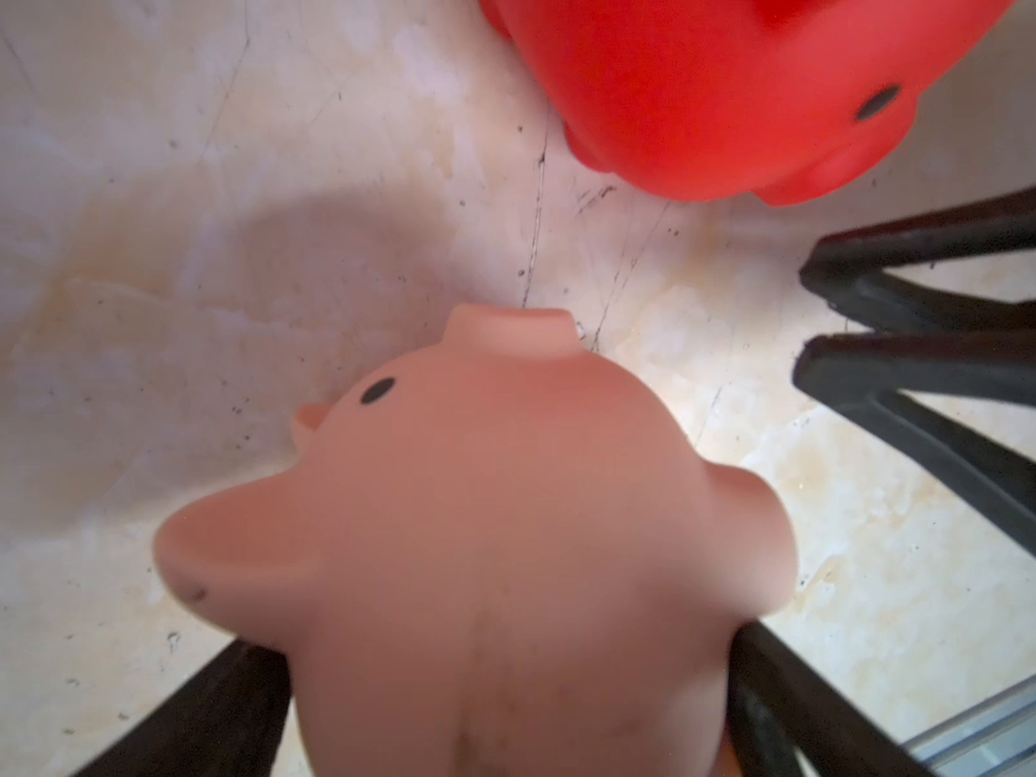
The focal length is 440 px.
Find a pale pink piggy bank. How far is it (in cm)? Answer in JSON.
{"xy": [545, 600], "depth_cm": 6.5}
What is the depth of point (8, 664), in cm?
13.6
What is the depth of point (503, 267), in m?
0.150
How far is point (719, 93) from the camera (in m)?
0.087
